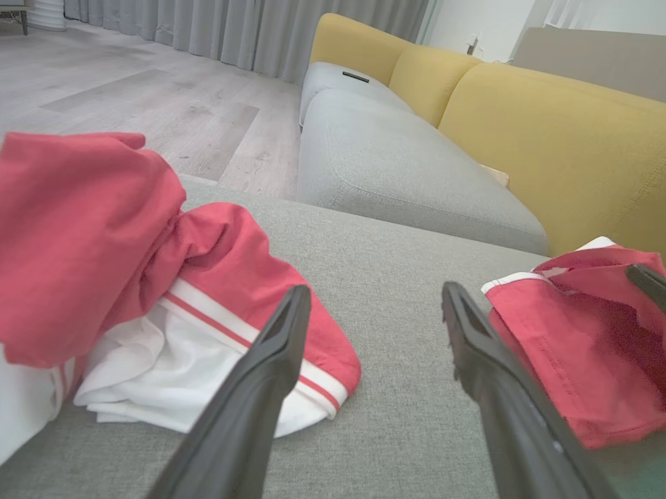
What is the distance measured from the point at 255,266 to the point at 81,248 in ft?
0.299

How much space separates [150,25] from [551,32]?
3.221 metres

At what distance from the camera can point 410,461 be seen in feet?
0.590

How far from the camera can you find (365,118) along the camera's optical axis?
104.4 cm

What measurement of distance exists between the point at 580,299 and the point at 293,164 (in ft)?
4.700

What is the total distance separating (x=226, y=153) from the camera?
147.2cm

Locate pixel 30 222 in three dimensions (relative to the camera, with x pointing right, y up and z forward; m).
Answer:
(-0.112, 0.010, 0.135)

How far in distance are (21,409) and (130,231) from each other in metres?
0.080

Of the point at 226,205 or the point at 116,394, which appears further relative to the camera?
the point at 226,205

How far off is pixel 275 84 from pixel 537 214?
2801 millimetres

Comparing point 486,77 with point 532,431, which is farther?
point 486,77

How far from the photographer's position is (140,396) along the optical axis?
164mm

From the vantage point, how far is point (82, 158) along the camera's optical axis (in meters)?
0.145

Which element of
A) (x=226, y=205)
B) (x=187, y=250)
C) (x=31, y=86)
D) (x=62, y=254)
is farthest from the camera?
(x=31, y=86)

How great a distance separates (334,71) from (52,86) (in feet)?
4.374

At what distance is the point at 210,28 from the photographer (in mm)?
3159

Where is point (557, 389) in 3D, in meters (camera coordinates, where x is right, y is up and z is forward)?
(0.159, -0.100, 0.218)

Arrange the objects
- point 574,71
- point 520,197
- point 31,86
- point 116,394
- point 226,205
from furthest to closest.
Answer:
point 31,86
point 574,71
point 520,197
point 226,205
point 116,394

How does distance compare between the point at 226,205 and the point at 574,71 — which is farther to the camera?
the point at 574,71

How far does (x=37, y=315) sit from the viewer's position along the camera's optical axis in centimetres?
12.7

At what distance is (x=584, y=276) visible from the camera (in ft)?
0.806

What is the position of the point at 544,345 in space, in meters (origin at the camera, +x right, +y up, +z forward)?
(0.162, -0.074, 0.239)

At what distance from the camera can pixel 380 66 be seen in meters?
2.588
